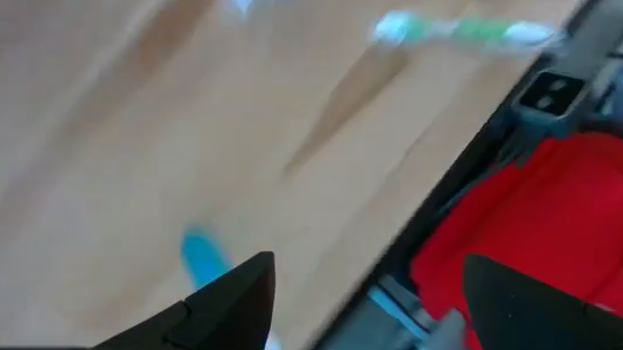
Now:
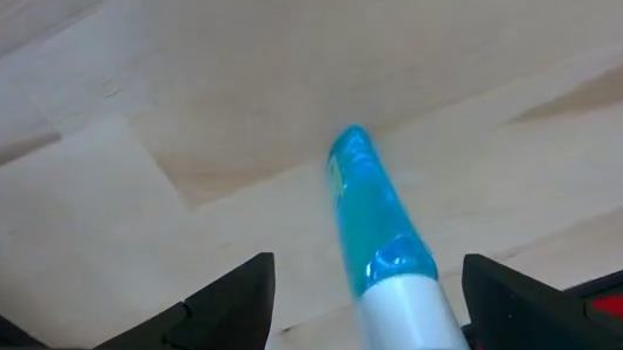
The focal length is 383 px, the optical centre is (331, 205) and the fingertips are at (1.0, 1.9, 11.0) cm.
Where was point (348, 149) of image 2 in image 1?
[191, 250]
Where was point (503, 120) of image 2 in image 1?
[282, 169]
